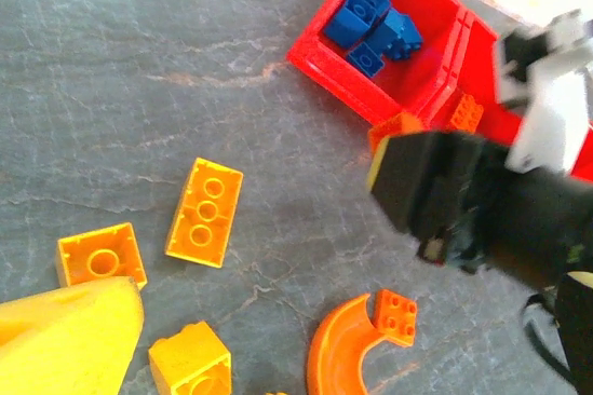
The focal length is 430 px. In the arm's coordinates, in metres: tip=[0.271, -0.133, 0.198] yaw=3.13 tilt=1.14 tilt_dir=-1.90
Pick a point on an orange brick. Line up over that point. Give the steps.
Orange brick: pixel (202, 223)
Spot straight below the gripper: (161, 365)
Gap right in the image: about 0.007 m
Gap up in the image: about 0.077 m
Image right, in the arm's axes = (cos(yaw), sin(yaw)) = (cos(3.13), sin(3.13)) = (-1.000, 0.012)
Image up, in the arm's axes = (-sin(yaw), cos(yaw)) = (-0.012, -1.000)
Move = gap right * image right + gap up * image up = 0.007 * (-1.000, 0.012) + 0.077 * (-0.012, -1.000) = (-0.008, -0.077) m
Target = tip + move = (0.271, -0.133) + (-0.008, -0.077) = (0.263, -0.210) m
Length of the move = sqrt((-0.008)^2 + (-0.077)^2) = 0.077 m
Lined up already (within 0.02 m)? 0.077 >= 0.02, so no
